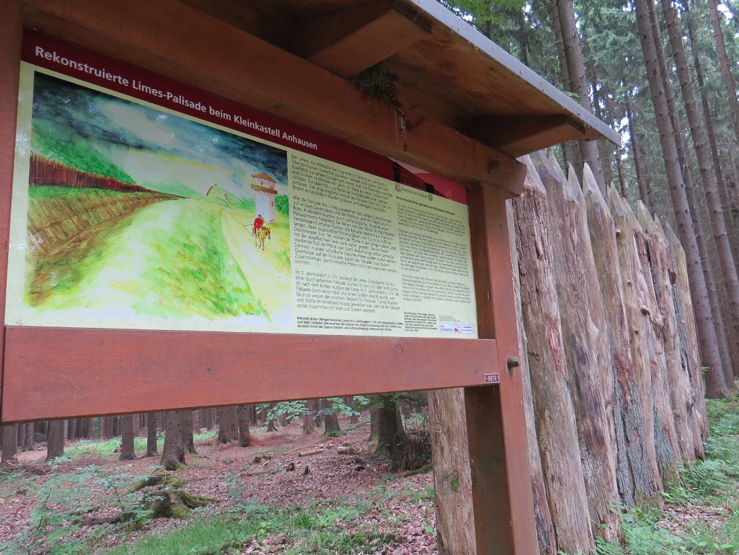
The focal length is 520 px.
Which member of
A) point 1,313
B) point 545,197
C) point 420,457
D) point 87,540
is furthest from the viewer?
point 420,457

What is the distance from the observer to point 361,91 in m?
2.33

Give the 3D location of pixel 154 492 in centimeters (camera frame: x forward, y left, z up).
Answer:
(873, 358, -358)

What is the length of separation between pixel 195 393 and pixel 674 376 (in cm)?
742

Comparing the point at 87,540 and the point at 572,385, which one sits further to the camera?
the point at 87,540

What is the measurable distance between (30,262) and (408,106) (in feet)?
6.35

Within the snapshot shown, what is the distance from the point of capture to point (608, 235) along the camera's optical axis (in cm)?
606

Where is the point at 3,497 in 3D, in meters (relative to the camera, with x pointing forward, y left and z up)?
(10.66, 7.40, -4.44)

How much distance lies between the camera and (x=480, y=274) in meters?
2.91

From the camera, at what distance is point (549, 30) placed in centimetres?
1553

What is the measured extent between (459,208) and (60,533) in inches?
287

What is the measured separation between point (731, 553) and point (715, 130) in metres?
24.1

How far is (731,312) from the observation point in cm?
1312

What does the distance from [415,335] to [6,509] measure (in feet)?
34.5

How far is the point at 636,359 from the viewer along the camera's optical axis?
6.05 metres

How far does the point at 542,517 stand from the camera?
3903mm

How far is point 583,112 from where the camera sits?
2.75 metres

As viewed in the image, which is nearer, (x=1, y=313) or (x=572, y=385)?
(x=1, y=313)

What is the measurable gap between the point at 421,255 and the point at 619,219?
4832mm

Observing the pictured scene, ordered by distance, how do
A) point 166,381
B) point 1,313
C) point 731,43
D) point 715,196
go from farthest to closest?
point 731,43, point 715,196, point 166,381, point 1,313

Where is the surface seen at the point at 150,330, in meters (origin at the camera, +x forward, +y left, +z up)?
(1.59, 0.67, -0.16)

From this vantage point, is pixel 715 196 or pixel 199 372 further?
pixel 715 196

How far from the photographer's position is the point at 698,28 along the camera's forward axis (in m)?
22.0
